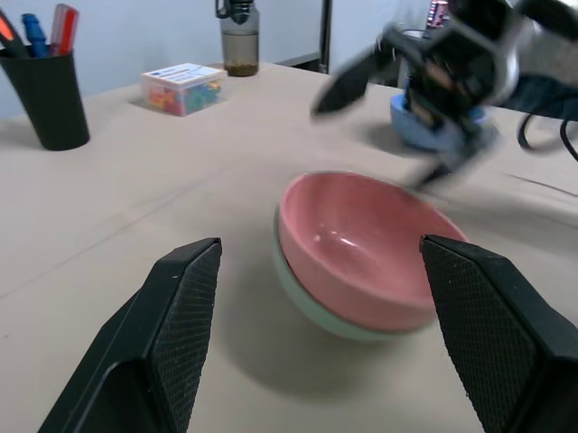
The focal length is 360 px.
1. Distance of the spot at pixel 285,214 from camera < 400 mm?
yep
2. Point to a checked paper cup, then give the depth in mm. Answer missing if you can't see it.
missing
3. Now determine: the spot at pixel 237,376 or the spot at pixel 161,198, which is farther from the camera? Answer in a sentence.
The more distant is the spot at pixel 161,198.
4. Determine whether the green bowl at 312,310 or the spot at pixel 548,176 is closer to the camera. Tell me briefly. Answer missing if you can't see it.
The green bowl at 312,310.
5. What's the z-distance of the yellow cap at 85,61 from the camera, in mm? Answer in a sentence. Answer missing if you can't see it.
missing
